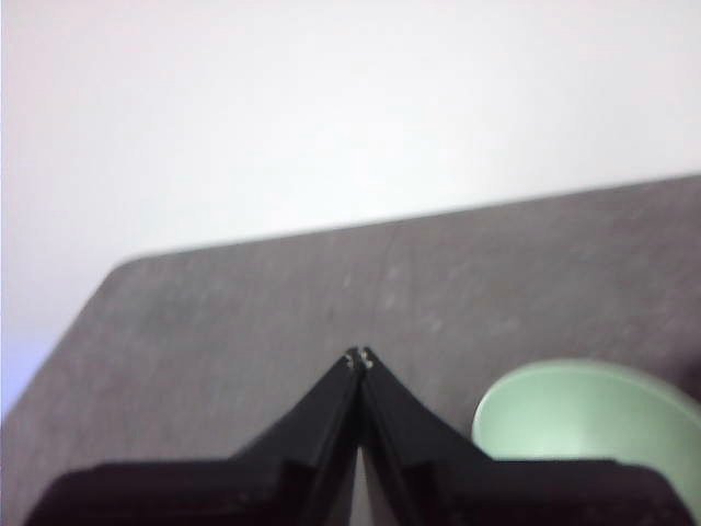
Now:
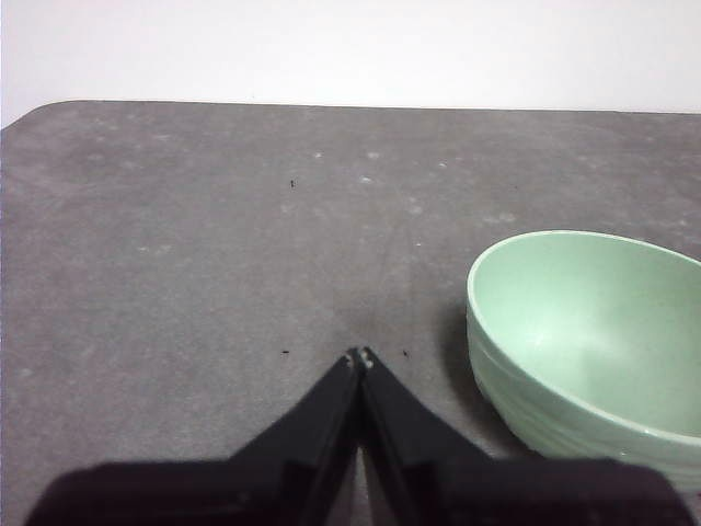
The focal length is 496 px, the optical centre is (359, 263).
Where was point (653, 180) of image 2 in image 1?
[638, 263]
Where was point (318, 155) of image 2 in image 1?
[346, 281]
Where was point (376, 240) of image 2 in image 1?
[404, 365]
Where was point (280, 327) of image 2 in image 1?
hidden
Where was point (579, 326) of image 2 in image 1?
[570, 435]
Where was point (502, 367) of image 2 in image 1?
hidden
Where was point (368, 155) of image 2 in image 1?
[388, 274]
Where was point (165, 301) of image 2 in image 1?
hidden
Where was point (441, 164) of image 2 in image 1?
[452, 275]
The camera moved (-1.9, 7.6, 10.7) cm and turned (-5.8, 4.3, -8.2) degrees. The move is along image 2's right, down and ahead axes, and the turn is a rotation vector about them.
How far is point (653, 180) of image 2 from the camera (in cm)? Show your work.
In image 1: (638, 263)
Lens distortion: small
Without the rotation = (638, 263) rotated by (5.8, -4.3, 8.2) degrees = (592, 250)
Parallax in y = 250 - 180 = 70 px
Pixels from centre = 250 - 263 = -13 px
Depth = (focal length * move down - pixels from centre * move ahead) / parallax = (496 * 7.6 - (-13) * 10.7) / 70 = (3769.6 - (-139.1)) / 70 = 3908.7 / 70 = 55.8 cm
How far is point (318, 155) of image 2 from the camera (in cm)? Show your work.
In image 1: (346, 281)
Lens distortion: small
Without the rotation = (346, 281) rotated by (5.8, -4.3, 8.2) degrees = (310, 226)
Parallax in y = 226 - 155 = 71 px
Pixels from centre = 226 - 263 = -37 px
Depth = (focal length * move down - pixels from centre * move ahead) / parallax = (496 * 7.6 - (-37) * 10.7) / 71 = (3769.6 - (-395.9)) / 71 = 4165.5 / 71 = 58.7 cm
